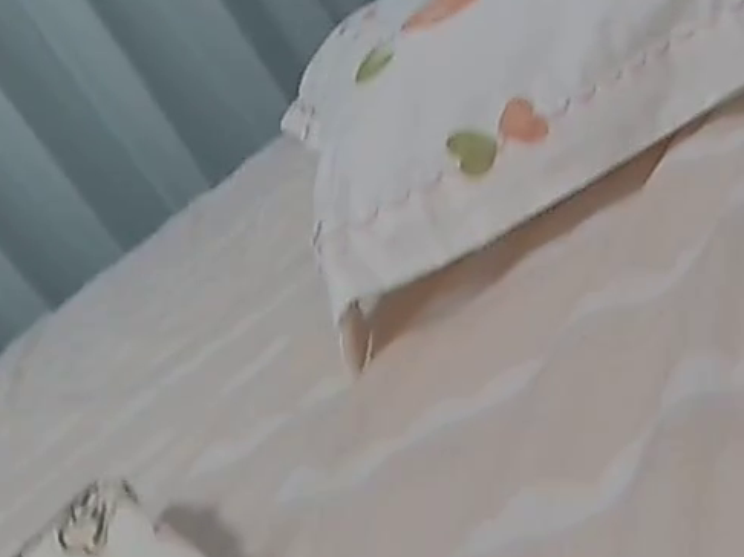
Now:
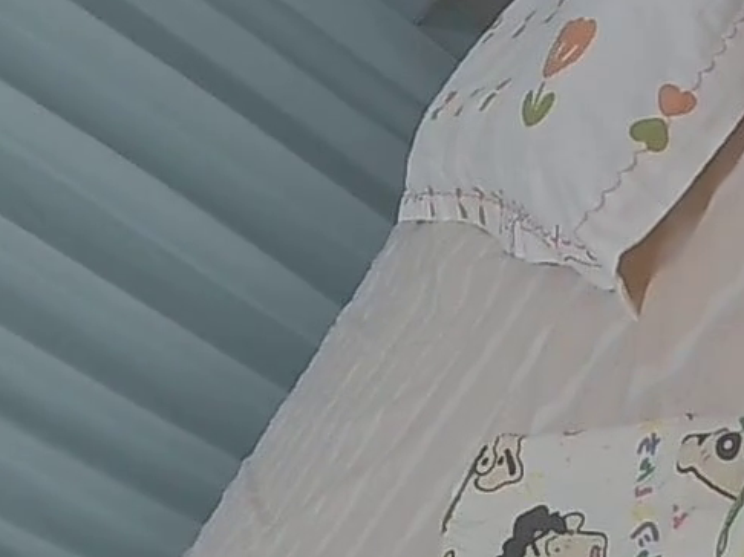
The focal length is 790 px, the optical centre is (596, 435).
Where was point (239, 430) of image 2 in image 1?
[61, 278]
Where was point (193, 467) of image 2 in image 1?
[8, 297]
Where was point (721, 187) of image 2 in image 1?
[534, 255]
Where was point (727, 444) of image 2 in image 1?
out of view
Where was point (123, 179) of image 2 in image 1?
out of view
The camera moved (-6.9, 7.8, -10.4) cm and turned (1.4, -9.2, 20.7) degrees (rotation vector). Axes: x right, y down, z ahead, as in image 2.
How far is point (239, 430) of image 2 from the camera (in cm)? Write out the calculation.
Match in image 1: (61, 278)
Lens distortion: too large to triangulate
Estimated depth ≈ 154.4 cm
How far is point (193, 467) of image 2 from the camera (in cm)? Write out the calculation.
Match in image 1: (8, 297)
Lens distortion: too large to triangulate
Estimated depth ≈ 152.9 cm
